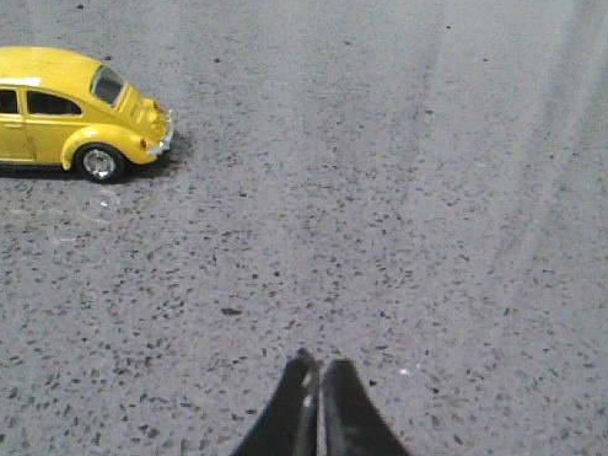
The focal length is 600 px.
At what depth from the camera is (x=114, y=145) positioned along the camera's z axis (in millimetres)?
233

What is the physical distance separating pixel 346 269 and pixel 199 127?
0.382 ft

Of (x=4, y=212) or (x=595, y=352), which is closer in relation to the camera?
(x=595, y=352)

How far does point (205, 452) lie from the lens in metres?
0.15

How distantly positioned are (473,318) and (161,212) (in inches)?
4.69

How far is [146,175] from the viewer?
248 mm

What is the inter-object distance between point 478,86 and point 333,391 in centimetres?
29.0

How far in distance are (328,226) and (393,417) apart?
85 millimetres

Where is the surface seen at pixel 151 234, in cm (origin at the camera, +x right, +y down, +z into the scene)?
(-5.4, 0.2, 21.6)

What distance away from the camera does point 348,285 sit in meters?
0.20

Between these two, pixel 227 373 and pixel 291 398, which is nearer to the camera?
pixel 291 398

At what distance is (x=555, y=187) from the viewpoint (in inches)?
10.33

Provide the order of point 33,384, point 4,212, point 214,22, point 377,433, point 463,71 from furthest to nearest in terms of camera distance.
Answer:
point 214,22 → point 463,71 → point 4,212 → point 33,384 → point 377,433

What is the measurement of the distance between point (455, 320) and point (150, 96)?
0.635ft

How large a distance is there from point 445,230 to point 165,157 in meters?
0.12

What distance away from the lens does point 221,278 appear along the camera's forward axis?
0.20 meters

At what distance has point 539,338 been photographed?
0.19 meters

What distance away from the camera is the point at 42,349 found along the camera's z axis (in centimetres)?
17.1

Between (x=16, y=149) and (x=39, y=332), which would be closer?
(x=39, y=332)

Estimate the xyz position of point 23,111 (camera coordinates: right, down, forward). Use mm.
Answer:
(-103, -43, 228)

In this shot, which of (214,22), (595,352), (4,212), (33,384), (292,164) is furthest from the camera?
(214,22)

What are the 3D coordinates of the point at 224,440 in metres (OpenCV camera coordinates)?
(-0.020, 0.053, 0.151)

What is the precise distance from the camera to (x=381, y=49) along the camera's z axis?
0.39 metres
